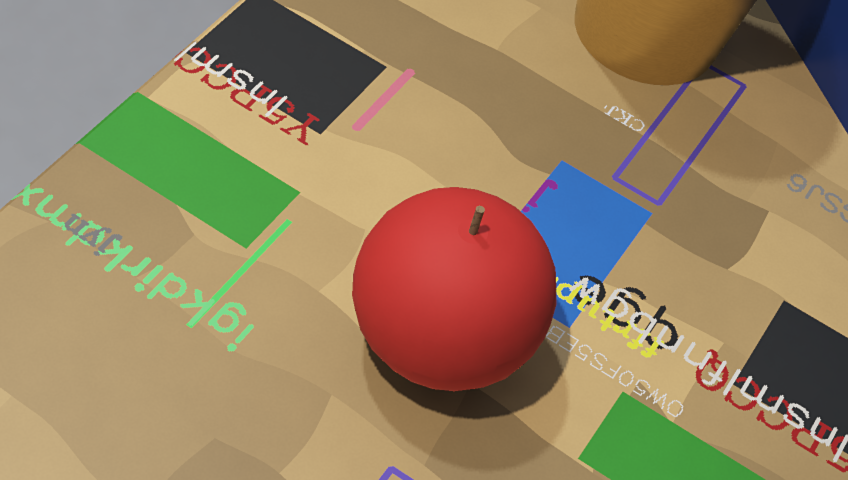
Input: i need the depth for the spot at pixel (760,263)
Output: 51.0cm or so.
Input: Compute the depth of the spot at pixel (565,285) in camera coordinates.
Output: 49.0cm.
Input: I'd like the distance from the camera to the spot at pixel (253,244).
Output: I'd estimate 47.9cm.
